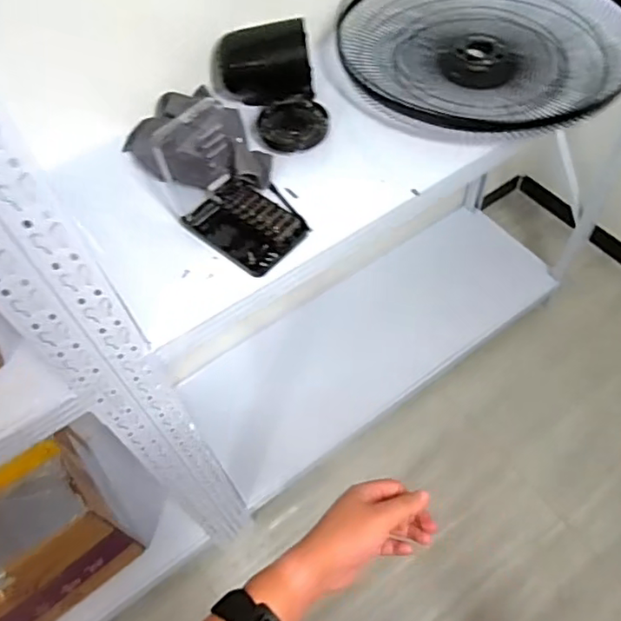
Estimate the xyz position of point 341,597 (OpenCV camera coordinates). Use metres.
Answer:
(0.075, 0.676, 1.360)

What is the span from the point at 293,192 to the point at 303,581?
554 mm

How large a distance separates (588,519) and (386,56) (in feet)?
3.83

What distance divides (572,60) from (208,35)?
24.37 inches

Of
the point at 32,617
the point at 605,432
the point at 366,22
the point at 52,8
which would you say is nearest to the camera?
the point at 52,8

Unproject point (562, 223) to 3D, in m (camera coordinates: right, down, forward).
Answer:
(0.840, -0.291, 1.877)

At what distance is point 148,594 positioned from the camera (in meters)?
1.31

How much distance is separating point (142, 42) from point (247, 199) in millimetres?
314

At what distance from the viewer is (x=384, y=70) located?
0.98 m

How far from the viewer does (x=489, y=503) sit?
4.590 feet

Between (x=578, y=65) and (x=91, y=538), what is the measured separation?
1.23 metres

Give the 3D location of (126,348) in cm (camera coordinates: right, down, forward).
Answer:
(-22.3, 4.6, 70.2)

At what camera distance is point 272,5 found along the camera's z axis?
0.98 metres

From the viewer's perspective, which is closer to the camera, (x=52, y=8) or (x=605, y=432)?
(x=52, y=8)

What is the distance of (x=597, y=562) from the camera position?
1353mm

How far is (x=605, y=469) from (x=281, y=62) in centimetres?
124.5

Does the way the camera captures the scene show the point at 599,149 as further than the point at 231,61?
Yes

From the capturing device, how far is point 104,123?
89.0cm

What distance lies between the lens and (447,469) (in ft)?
4.82

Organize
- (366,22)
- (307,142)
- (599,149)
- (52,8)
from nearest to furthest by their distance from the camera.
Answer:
(52,8) → (307,142) → (366,22) → (599,149)

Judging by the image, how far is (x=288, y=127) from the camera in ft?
2.94

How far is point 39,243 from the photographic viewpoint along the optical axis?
528 mm

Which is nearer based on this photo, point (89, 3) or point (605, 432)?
point (89, 3)
